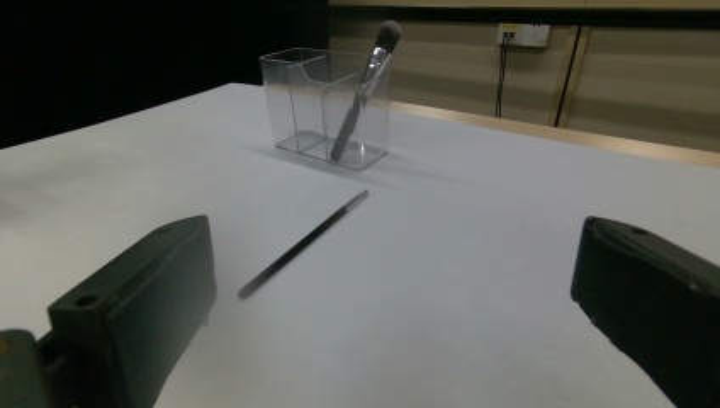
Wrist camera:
[request] depth of the brush at 364,80
Measure in m. Answer in JSON.
[reply] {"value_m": 0.355}
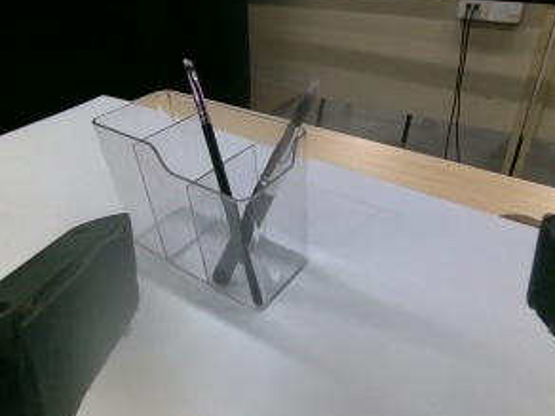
[request] depth of the thin dark brush at 217,173
Measure in m. Answer in JSON.
[reply] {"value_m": 0.243}
